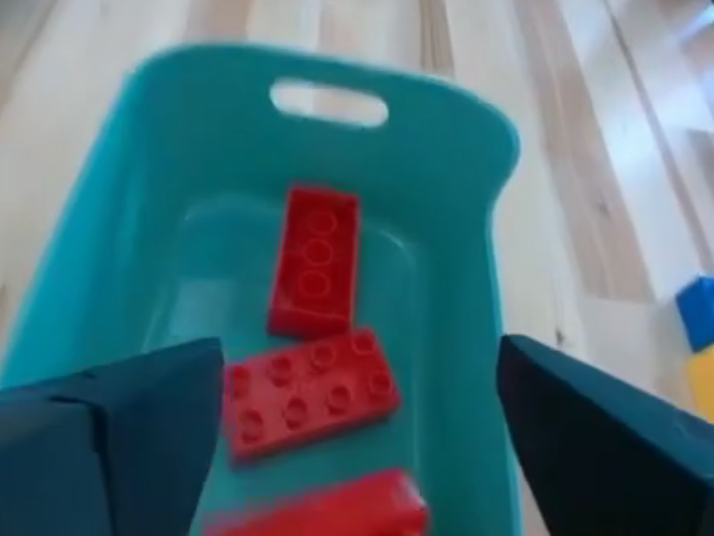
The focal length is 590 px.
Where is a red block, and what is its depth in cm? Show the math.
Position in the image: (313, 389)
Endpoints: (292, 347), (320, 439)
Span in the image = sqrt((320 - 292)**2 + (439 - 347)**2) = 96 px
Physical span ~ 3.4 cm
Depth = focal length * physical span / span in the image = 590 * 3.4 / 96 = 20.9 cm
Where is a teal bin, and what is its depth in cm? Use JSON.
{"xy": [155, 273], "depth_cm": 24.1}
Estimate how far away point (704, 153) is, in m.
0.36
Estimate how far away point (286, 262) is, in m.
0.24
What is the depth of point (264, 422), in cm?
20.2
